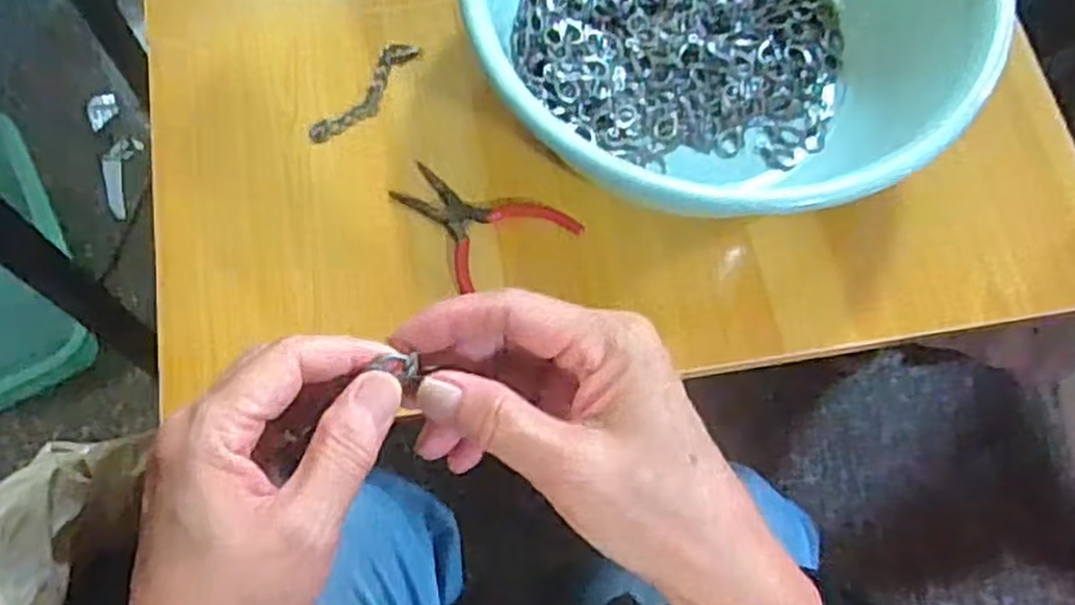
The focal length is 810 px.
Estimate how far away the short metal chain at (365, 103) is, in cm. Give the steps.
Edge pixels: (413, 45), (320, 144)
True size ≈ 9.1 cm
Size in pixels = √((413 − 320)² + (144 − 45)²) = 136 px
Depth = focal length × true size / size in pixels = 810 × 9.1 / 136 = 54.2 cm
